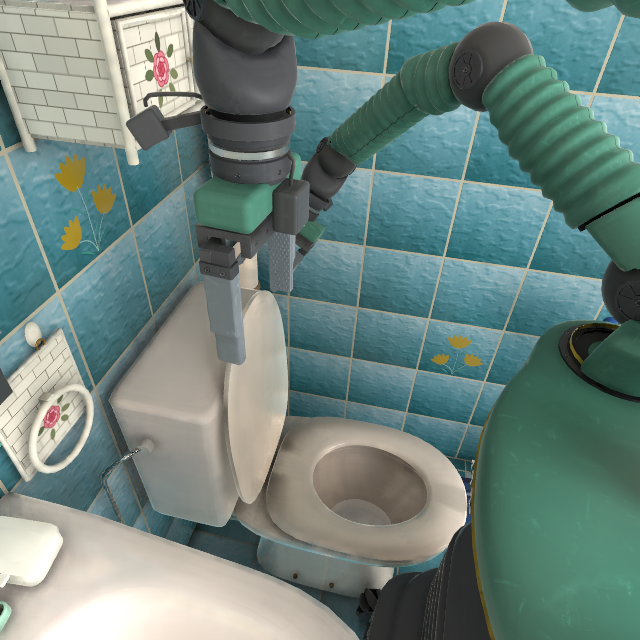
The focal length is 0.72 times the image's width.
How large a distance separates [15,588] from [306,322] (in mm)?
954

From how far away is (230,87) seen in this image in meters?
0.303

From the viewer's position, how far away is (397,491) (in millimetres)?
1230

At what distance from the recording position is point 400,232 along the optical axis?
114.2cm

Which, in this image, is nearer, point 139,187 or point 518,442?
point 518,442

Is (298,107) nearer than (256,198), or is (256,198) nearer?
(256,198)

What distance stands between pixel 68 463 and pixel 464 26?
1.010 m

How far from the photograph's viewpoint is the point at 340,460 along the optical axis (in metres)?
1.249

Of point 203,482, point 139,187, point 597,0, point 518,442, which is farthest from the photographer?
point 203,482

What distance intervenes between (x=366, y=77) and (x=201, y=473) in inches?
33.31

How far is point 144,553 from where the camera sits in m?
0.568

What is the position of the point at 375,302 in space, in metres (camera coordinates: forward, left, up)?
(1.286, -0.153, 0.048)

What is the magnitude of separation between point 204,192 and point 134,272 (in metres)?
0.560

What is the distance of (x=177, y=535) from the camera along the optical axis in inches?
49.59

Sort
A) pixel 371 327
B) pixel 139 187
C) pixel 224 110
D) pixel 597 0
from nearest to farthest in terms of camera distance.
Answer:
1. pixel 597 0
2. pixel 224 110
3. pixel 139 187
4. pixel 371 327

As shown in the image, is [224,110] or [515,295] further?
[515,295]

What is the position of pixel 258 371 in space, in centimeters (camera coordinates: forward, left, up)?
(93.0, 12.3, -10.3)

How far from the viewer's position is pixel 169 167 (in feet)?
2.943

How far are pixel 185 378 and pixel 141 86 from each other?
1.581 feet

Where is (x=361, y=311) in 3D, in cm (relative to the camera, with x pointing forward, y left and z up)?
(131.5, -11.7, 2.4)

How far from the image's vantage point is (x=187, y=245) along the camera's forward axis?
40.52 inches

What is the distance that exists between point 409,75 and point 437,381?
0.989 meters

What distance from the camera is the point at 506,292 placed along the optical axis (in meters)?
1.181
